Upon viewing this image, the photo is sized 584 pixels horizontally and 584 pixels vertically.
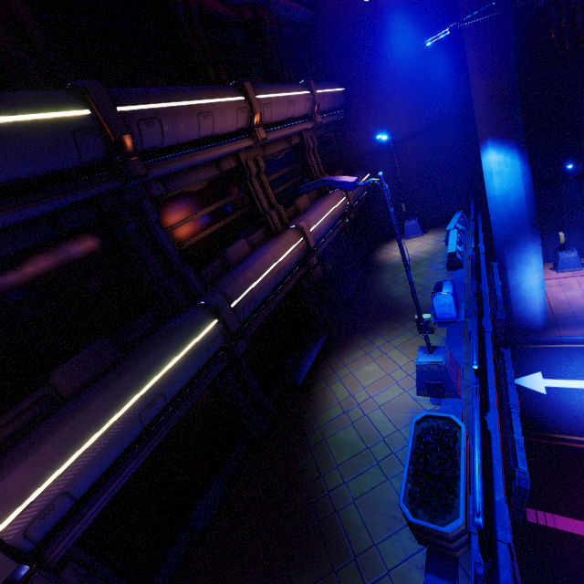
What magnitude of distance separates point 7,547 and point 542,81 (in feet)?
75.0

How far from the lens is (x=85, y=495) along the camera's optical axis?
4.90 meters

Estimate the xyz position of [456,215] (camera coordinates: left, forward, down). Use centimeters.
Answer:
(-871, 1545, -403)

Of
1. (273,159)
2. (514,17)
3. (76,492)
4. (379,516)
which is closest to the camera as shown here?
(76,492)

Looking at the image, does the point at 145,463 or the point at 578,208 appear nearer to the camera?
the point at 145,463

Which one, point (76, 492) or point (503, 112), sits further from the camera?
point (503, 112)

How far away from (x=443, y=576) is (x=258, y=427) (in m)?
5.22

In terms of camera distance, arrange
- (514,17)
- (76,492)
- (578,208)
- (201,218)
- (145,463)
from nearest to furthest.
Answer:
(76,492) < (145,463) < (201,218) < (514,17) < (578,208)

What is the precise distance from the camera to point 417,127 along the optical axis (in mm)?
15883

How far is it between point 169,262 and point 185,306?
115 centimetres

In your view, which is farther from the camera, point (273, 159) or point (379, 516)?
point (273, 159)

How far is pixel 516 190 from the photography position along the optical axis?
38.7 feet

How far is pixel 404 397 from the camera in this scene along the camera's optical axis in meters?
8.11

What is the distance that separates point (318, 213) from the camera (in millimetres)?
11961

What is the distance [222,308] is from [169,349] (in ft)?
5.04

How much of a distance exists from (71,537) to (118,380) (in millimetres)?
2368

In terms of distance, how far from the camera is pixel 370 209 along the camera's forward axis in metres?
19.1

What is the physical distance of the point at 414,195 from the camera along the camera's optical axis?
57.3ft

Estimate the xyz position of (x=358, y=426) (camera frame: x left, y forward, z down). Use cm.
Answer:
(-179, 791, 365)

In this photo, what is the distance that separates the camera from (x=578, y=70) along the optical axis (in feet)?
43.4

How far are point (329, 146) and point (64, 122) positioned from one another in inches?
560

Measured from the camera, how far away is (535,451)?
968 centimetres

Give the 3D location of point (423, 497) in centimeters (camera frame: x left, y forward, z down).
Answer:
(-237, 526, 371)
